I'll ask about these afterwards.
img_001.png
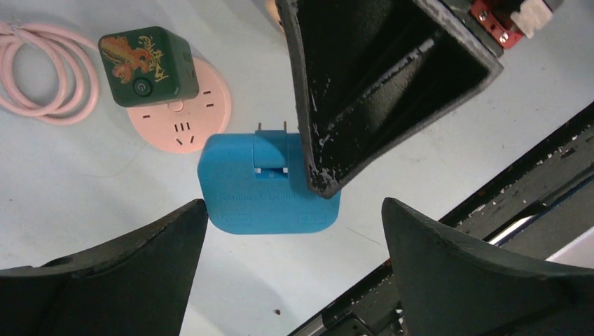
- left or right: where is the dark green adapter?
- left
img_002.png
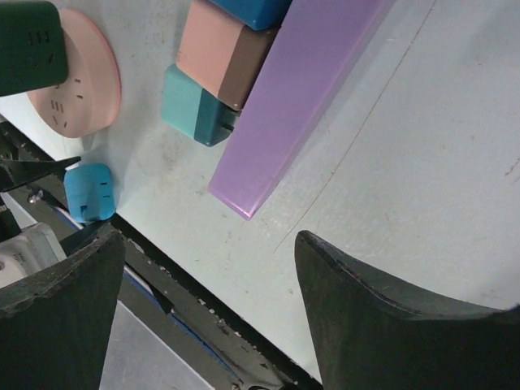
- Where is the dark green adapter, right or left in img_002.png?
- left
